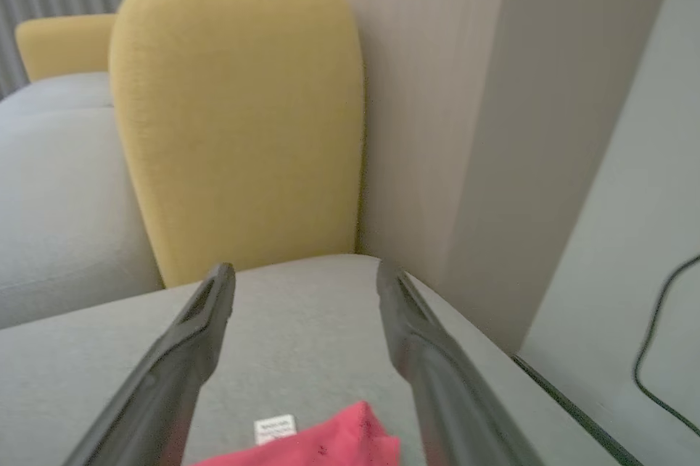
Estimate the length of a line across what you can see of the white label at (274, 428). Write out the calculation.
Physical size ≈ 2.7 cm
Edge pixels: (254, 433), (295, 424)
Apparent size = sqrt((295 - 254)^2 + (433 - 424)^2) = 42 px
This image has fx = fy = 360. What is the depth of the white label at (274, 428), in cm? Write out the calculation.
Distance from the camera = focal length * physical size / apparent size = 360 * 2.7 / 42 = 23.1 cm
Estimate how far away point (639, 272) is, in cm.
44.8
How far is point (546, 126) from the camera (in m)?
0.380
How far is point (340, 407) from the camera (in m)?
0.252
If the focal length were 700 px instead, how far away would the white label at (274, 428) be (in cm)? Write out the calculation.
Distance from the camera = focal length * physical size / apparent size = 700 * 2.7 / 42 = 45.0 cm
